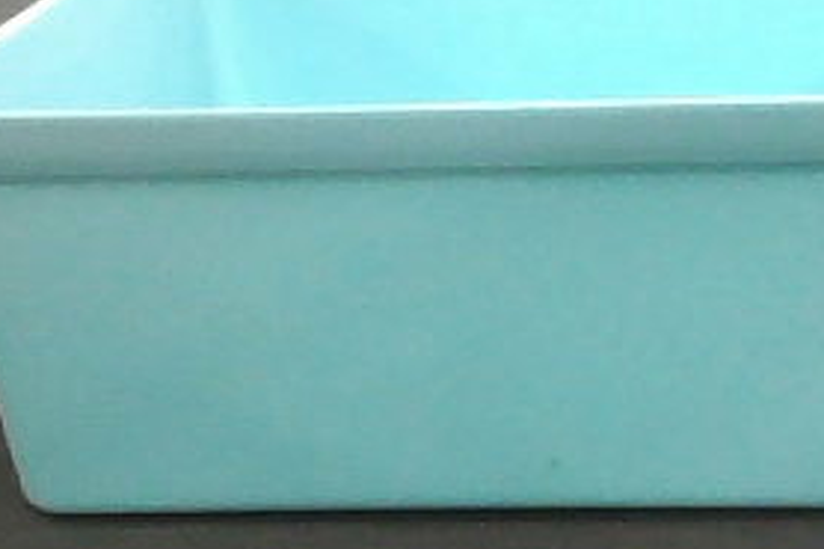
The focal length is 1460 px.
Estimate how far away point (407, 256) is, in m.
0.31
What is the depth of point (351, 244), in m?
0.31
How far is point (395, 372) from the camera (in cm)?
32.0
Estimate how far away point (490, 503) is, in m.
0.33
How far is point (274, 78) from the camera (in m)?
0.53
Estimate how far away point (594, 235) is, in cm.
30.5
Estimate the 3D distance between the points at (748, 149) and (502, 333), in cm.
6.7
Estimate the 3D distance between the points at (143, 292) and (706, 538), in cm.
13.6
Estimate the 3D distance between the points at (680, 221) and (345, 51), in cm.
25.3
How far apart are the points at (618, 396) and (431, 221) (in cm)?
5.7
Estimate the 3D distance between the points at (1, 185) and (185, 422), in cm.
6.5
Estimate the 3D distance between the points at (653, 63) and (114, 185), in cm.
26.3
